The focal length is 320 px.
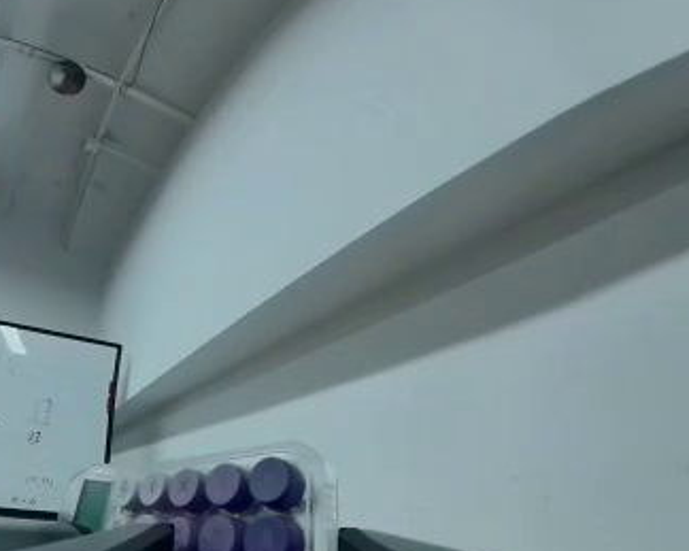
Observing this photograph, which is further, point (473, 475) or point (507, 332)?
point (507, 332)

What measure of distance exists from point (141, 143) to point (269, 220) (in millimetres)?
1585

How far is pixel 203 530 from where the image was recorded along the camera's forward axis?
7.4cm

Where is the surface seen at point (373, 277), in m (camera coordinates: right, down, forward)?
(0.052, 0.003, 0.602)

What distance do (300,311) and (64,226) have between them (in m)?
2.72

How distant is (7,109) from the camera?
1.30 m

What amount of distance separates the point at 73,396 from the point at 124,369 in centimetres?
28.6

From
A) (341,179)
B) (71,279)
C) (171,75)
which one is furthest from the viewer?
(71,279)

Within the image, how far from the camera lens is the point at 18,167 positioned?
1.61 meters

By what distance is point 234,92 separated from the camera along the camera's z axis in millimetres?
1317

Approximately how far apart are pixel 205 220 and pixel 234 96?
656 mm

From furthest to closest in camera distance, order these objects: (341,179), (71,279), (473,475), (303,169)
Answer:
(71,279), (303,169), (341,179), (473,475)

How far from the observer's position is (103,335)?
165.2 cm

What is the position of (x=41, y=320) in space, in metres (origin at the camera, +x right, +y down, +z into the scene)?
(-2.187, 0.191, 1.687)

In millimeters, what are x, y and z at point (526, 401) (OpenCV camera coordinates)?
(260, 156, 417)

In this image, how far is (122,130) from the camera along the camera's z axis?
160.2 centimetres

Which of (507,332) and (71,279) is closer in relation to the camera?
(507,332)

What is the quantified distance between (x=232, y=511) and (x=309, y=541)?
0.03 metres

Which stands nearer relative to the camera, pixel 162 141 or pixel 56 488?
pixel 56 488

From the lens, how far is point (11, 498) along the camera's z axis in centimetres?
47.3

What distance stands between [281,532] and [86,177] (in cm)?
245.3

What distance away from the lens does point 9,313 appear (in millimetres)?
1517

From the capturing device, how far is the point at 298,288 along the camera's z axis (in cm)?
59.2
